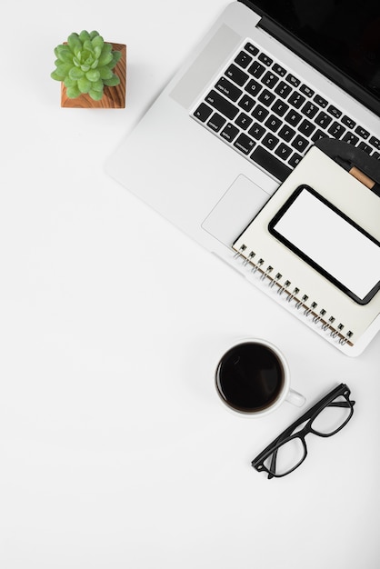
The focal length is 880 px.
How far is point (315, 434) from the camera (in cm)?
101.7
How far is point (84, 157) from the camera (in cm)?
101.7
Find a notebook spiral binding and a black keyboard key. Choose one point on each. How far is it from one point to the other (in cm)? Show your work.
Notebook spiral binding: at (294, 295), depth ≈ 99.4 cm
Black keyboard key: at (270, 164), depth ≈ 100.0 cm
Gap in the image plane ≈ 15.2 cm
Depth gap = 100.0 - 99.4 = 0.6 cm
Total distance = sqrt(gap in the image plane^2 + depth gap^2) = sqrt(15.2^2 + 0.6^2) = 15.2 cm
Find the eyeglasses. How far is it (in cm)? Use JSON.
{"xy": [299, 429], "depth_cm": 102.6}
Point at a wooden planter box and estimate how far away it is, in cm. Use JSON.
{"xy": [108, 92], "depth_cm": 98.7}
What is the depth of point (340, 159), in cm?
100.1
